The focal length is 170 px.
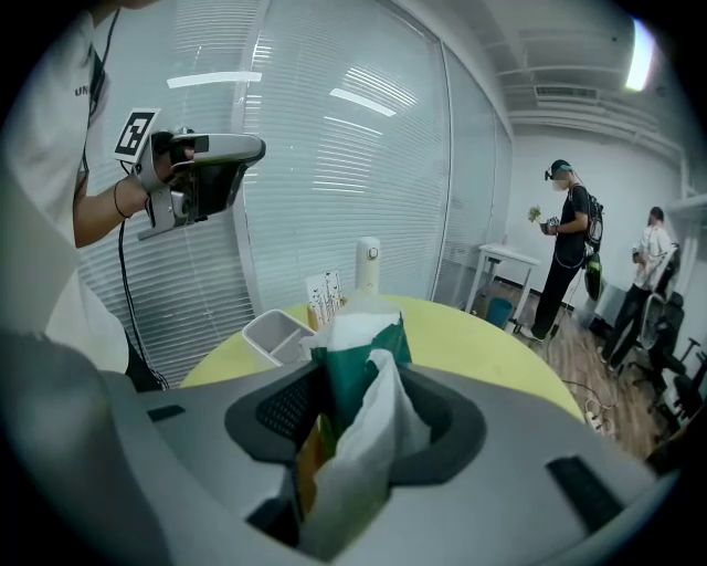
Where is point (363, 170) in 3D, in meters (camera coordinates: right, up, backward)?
(0.048, 0.433, -0.571)

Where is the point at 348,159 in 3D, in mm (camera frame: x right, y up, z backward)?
(-11, 448, -525)

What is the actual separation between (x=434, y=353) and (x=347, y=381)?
327mm

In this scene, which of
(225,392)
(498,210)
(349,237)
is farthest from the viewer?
(498,210)

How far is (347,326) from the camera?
95 millimetres

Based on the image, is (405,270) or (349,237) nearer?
(349,237)

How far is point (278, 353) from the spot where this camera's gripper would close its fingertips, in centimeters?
20.5

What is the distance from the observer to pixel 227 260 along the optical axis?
42.8cm

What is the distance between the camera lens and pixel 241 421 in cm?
4.2

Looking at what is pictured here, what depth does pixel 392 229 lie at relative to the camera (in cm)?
75.2

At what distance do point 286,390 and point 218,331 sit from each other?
59.6 centimetres

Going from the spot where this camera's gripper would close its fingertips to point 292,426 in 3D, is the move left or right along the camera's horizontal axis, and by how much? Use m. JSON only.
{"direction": "left", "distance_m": 0.025}

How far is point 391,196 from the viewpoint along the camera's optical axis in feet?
2.24

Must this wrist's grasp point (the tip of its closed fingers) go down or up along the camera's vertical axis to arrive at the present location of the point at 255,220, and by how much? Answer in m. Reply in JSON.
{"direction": "up", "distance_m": 0.240}

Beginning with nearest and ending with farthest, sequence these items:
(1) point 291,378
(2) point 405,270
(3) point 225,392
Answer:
(3) point 225,392
(1) point 291,378
(2) point 405,270

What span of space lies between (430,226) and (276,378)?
3.432ft

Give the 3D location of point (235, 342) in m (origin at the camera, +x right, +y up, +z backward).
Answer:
(-0.272, -0.140, -0.333)

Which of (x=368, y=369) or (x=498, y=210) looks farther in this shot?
(x=498, y=210)

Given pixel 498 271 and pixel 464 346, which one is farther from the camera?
pixel 498 271

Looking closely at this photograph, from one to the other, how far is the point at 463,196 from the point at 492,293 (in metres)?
1.87

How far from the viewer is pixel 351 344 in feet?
0.30

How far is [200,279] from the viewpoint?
0.40 meters

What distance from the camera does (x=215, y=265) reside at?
0.41 metres

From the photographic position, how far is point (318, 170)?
489 millimetres

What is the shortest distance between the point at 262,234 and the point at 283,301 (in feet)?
0.81

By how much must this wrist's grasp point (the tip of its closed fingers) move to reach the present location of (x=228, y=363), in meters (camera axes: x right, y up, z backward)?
(-0.248, -0.113, -0.172)

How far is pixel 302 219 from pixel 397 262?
52.6cm
